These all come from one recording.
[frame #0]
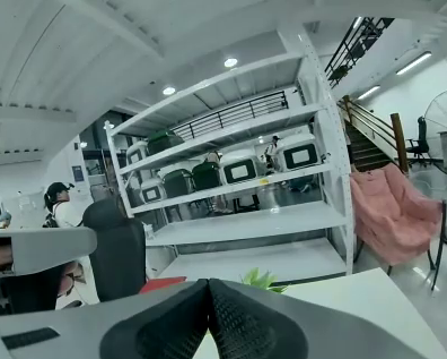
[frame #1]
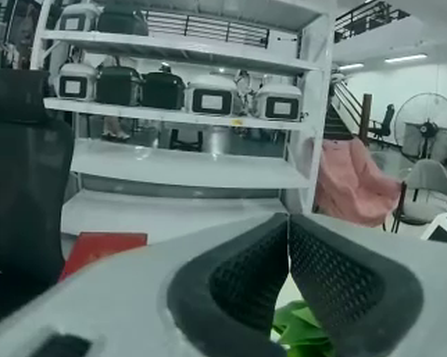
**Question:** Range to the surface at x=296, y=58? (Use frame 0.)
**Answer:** Roughly 110 cm

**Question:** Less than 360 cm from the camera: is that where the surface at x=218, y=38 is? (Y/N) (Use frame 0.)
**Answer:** Y

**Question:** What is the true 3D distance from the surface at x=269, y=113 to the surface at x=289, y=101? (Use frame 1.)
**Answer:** Roughly 16 cm

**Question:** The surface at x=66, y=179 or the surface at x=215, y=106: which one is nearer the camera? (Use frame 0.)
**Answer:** The surface at x=215, y=106

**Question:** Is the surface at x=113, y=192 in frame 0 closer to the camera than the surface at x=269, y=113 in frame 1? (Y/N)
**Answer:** N

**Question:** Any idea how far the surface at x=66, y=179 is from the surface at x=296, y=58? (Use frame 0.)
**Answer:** Roughly 501 cm

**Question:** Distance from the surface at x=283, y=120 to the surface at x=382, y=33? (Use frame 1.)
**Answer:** Roughly 435 cm

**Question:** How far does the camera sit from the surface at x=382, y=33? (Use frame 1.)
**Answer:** Roughly 292 cm

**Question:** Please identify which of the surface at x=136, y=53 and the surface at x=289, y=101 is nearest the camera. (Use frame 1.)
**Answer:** The surface at x=289, y=101

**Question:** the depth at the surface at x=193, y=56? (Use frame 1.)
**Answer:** Roughly 138 cm

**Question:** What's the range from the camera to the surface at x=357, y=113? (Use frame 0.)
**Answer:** Roughly 417 cm

